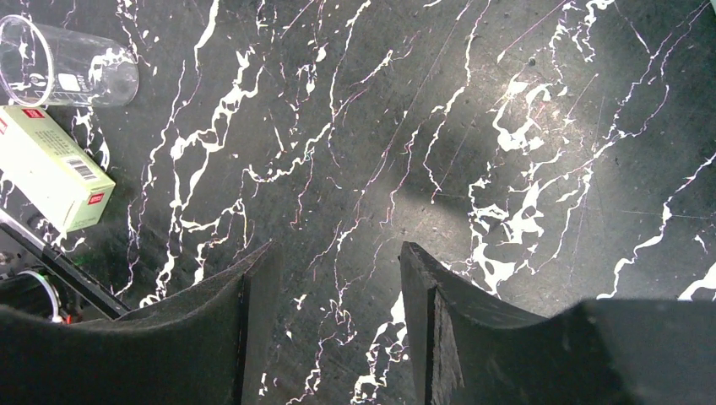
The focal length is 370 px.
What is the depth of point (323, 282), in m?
0.28
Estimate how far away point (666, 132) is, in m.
0.19
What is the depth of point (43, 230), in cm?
38.9
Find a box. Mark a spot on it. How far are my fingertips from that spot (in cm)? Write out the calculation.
Where the fingertips would meet: pixel (339, 249), depth ≈ 14.9 cm
Box: pixel (48, 166), depth ≈ 31.1 cm
Ahead = object depth − fingertip depth = 31.1 − 14.9 = 16.2 cm
Right of the fingertips ≈ -25.9 cm
Down from the fingertips ≈ -5.2 cm
Distance = √(ahead² + right² + down²) = √(16.2² + (-25.9)² + (-5.2)²) = 31.0 cm
